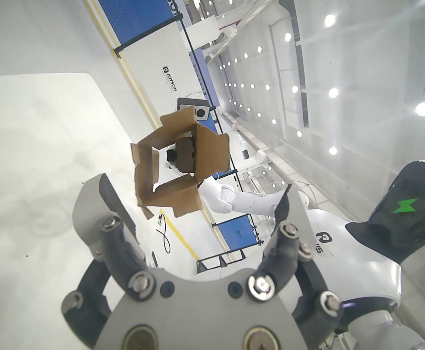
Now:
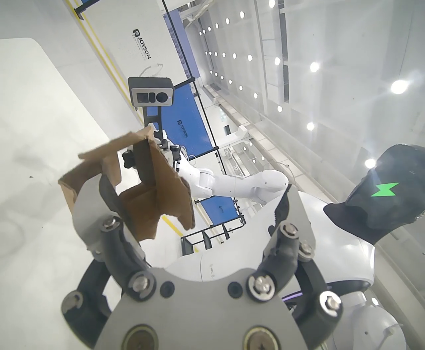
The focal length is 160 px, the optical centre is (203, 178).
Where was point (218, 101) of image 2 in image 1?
[237, 127]
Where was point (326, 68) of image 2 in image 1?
[345, 93]
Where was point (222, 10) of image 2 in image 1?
[241, 46]
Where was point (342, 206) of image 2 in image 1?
[365, 225]
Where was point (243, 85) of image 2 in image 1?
[261, 112]
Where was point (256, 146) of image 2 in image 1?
[276, 171]
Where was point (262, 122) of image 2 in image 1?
[281, 147]
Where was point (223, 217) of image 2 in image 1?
[241, 243]
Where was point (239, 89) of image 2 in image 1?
[257, 116]
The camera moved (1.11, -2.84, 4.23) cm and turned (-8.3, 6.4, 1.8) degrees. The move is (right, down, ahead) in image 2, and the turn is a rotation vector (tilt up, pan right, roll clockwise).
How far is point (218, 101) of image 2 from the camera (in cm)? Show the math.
Match in image 1: (237, 127)
Lens distortion: small
With the camera's turn undone = (237, 127) rotated by (8.3, -6.4, -1.8) degrees = (218, 100)
Shift in y = 100 - 101 = -1 px, too small to triangulate
Depth ≈ 676.5 cm
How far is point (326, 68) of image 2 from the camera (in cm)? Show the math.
Match in image 1: (345, 93)
Lens distortion: too large to triangulate
Depth ≈ 316.1 cm
